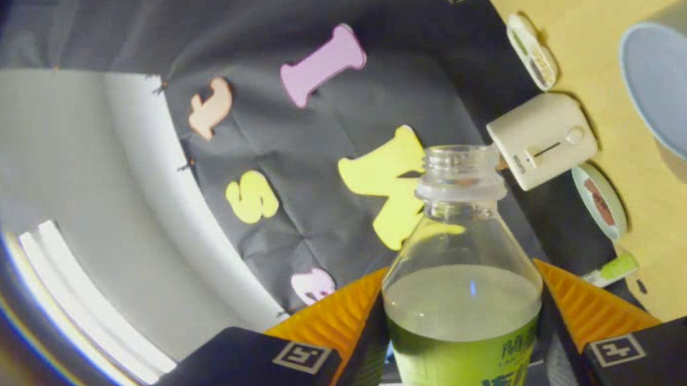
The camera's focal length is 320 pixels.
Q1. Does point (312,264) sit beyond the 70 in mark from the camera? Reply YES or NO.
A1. NO

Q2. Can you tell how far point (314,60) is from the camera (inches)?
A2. 33.7 in

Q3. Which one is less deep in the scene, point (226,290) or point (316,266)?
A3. Point (316,266)

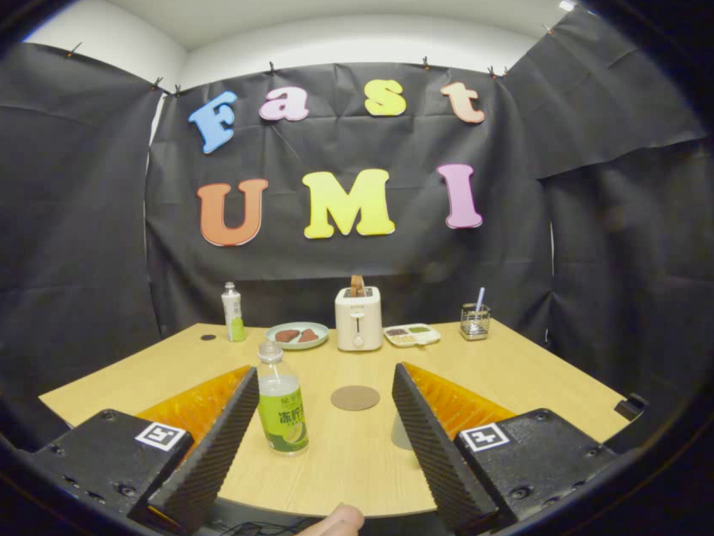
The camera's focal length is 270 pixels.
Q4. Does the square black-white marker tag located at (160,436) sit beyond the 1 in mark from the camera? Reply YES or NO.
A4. YES

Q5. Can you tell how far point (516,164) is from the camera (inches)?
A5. 39.0 in

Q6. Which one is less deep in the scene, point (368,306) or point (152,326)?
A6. Point (368,306)

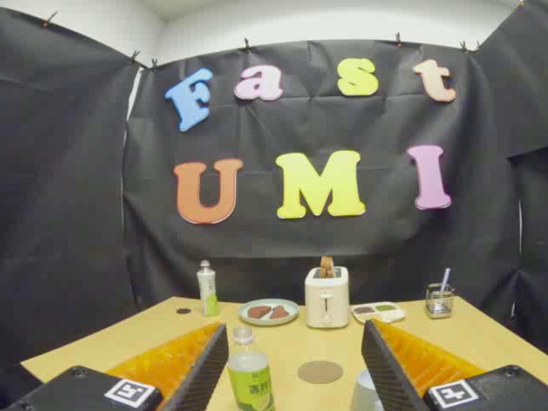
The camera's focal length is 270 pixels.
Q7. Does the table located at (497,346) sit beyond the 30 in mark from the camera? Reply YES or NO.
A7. NO

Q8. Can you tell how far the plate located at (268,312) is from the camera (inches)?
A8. 31.9 in

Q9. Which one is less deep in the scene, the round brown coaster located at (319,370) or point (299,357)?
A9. The round brown coaster located at (319,370)

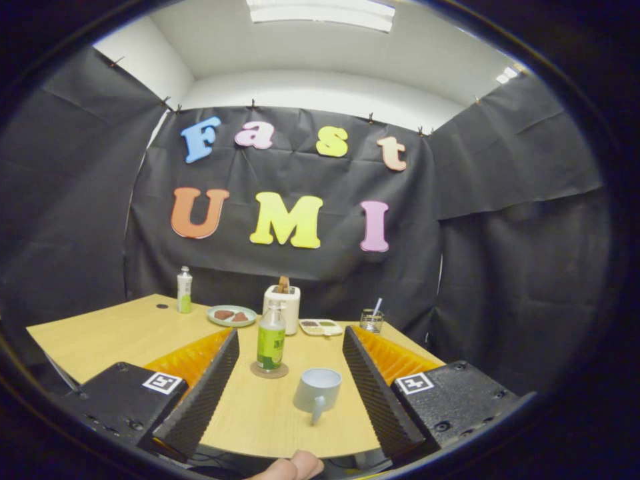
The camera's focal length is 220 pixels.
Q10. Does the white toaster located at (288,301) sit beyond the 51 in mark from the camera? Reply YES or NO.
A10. NO

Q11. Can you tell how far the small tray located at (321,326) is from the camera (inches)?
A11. 29.9 in

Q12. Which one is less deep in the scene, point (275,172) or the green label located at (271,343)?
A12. The green label located at (271,343)

